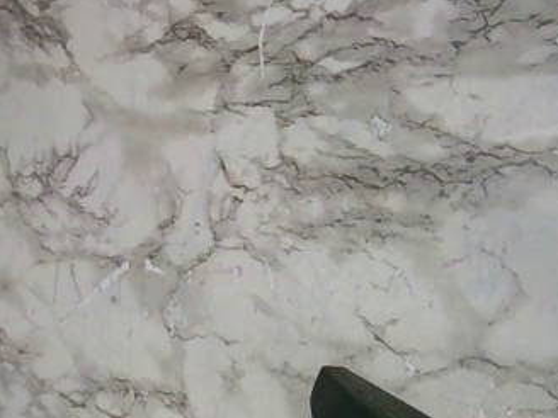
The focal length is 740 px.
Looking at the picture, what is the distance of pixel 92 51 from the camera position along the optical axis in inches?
18.39

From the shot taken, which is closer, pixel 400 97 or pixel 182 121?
pixel 400 97

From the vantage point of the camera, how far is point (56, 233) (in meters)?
0.483

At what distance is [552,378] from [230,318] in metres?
0.155

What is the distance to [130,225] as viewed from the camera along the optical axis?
0.432 metres

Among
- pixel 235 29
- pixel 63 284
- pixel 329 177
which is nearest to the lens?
pixel 329 177

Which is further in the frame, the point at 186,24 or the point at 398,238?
the point at 186,24

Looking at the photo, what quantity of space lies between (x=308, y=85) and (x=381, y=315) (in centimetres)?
11.0

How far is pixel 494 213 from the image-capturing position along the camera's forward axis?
296mm

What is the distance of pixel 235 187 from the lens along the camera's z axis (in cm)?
38.0

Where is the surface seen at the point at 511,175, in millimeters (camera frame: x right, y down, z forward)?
(82, -11, 293)

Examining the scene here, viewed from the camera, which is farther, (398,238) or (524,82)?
(398,238)

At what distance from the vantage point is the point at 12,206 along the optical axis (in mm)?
523

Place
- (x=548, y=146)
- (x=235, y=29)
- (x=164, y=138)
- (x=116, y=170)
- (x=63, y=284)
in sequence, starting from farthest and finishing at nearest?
(x=63, y=284) > (x=116, y=170) > (x=164, y=138) > (x=235, y=29) > (x=548, y=146)

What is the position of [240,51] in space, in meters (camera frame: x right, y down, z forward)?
(-0.021, -0.078, 0.383)

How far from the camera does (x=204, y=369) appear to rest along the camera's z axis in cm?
38.6

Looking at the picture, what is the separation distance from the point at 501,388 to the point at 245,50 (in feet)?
0.651

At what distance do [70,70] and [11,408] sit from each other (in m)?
0.250

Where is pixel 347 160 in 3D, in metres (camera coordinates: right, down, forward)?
(0.028, -0.020, 0.338)

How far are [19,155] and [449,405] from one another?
1.170 feet

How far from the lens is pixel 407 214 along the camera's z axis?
31.8cm

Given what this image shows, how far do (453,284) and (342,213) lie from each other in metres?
0.059

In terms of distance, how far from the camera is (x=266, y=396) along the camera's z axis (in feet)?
1.178
